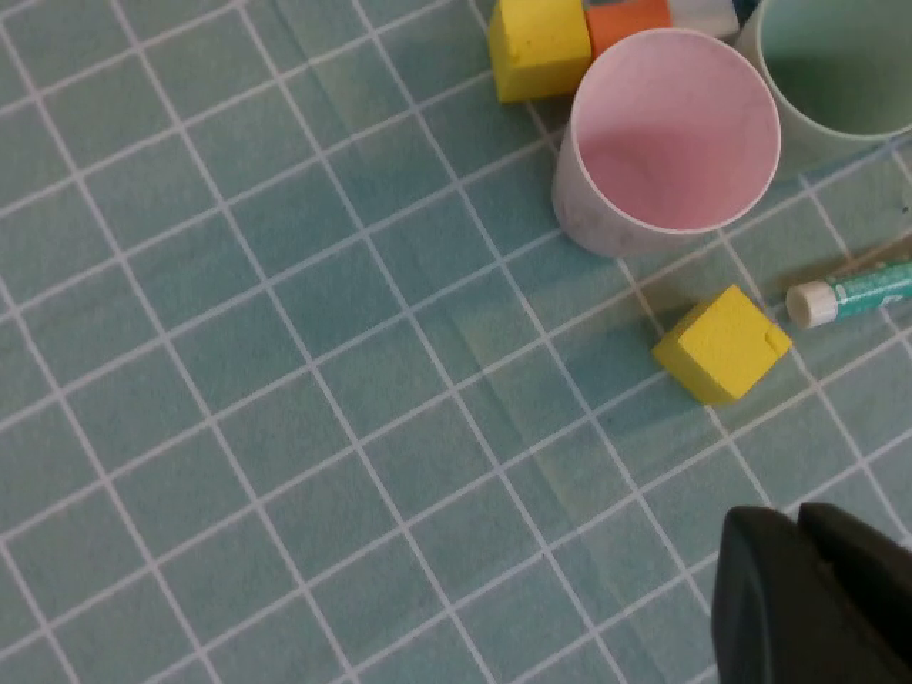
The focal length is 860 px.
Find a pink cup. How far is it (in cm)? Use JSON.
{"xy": [670, 136], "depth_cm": 37.3}
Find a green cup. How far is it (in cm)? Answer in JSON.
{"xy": [841, 73], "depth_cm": 38.6}
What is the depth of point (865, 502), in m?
0.391
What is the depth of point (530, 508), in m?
0.377
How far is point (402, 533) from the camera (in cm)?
37.1
